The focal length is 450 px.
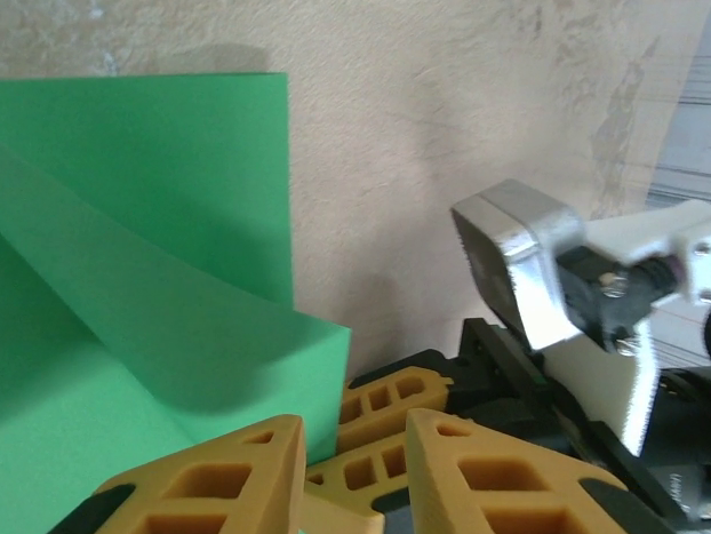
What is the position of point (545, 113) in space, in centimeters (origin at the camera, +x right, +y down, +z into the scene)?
(9.9, -8.0, 23.2)

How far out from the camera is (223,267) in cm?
11.3

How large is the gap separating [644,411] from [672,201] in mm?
488

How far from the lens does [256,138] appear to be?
0.355 ft

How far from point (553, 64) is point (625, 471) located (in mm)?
185

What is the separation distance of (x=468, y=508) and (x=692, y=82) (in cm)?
59.0

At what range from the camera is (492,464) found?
7.2 cm

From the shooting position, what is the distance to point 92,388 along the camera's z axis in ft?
0.323

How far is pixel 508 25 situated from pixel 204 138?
5.58 inches

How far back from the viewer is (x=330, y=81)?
122mm

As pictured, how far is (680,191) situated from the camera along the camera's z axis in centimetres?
51.0

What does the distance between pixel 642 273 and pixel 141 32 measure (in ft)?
0.419

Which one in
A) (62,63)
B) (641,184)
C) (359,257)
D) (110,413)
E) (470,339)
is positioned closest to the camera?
(62,63)

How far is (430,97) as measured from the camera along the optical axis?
0.514 ft

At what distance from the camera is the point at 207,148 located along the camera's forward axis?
0.099 meters

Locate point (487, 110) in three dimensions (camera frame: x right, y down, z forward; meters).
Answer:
(0.056, -0.066, 0.188)

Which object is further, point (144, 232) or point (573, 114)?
point (573, 114)

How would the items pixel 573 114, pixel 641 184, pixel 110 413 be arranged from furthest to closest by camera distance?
pixel 641 184, pixel 573 114, pixel 110 413

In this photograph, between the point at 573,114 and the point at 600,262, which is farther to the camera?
the point at 573,114

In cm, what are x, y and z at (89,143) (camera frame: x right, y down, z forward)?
(-5.0, -2.3, 8.2)

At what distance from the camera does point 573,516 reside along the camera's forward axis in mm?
56

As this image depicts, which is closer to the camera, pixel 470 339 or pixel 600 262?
pixel 600 262

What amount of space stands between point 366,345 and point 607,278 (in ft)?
0.303
